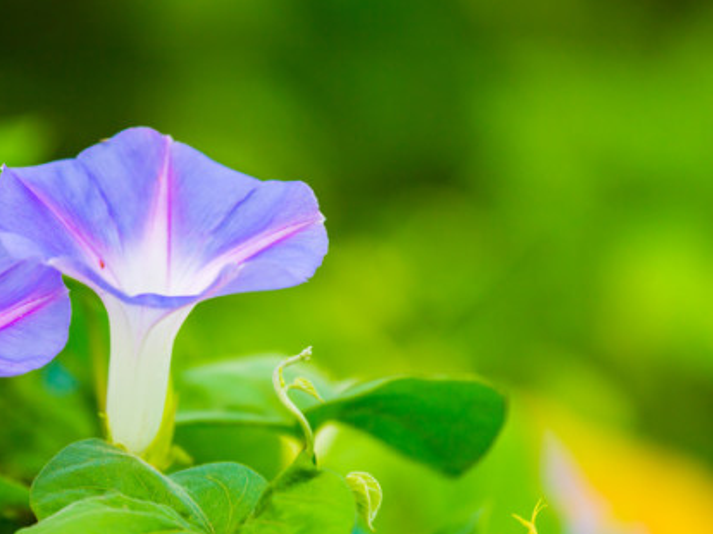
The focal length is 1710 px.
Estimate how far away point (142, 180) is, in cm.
29.5
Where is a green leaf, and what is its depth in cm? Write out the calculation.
Pixel: (422, 419)
Edges: (309, 409), (500, 428)
Size in pixels = √((500 − 309)² + (428 − 409)²) = 192 px
Actual size ≈ 3.6 cm
Depth = focal length × actual size / size in pixels = 1710 × 3.6 / 192 = 32.1 cm
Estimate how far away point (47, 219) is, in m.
0.279
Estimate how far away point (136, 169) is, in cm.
29.4
